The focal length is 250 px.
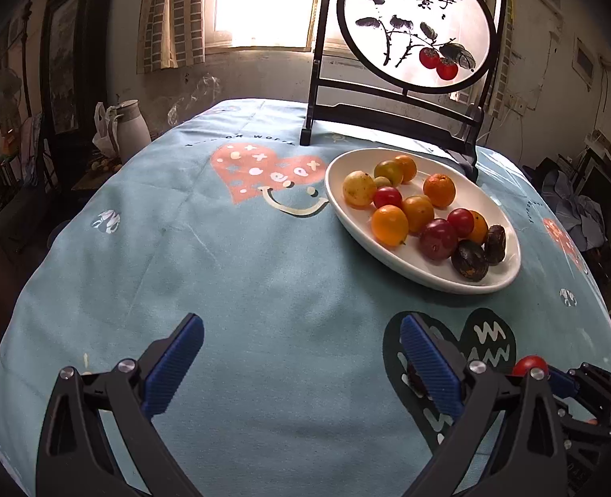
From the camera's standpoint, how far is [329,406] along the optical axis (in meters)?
0.131

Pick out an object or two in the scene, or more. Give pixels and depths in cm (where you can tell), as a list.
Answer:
- white jug (130, 129): 61.3 cm
- round painted panel (415, 35)
- tomato (529, 364)
- plate (477, 191): 29.4 cm

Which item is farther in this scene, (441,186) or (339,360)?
(441,186)

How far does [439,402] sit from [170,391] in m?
0.101

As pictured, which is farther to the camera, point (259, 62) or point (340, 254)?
point (259, 62)

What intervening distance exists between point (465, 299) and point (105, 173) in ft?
4.017

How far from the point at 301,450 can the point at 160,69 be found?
43.83 inches

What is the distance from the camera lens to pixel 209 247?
0.661 feet

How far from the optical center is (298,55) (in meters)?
0.787

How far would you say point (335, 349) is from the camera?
160 millimetres

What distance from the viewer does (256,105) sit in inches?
20.61

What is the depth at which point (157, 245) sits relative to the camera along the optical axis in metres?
0.192

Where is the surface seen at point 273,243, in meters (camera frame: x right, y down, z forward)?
(-0.028, -0.005, 0.216)

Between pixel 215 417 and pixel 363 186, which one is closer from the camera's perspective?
pixel 215 417

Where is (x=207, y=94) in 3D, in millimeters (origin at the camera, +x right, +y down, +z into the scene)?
(-403, -637, 816)

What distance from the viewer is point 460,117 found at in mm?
372

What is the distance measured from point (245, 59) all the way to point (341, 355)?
112.4 cm

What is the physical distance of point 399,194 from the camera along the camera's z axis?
23.6 centimetres
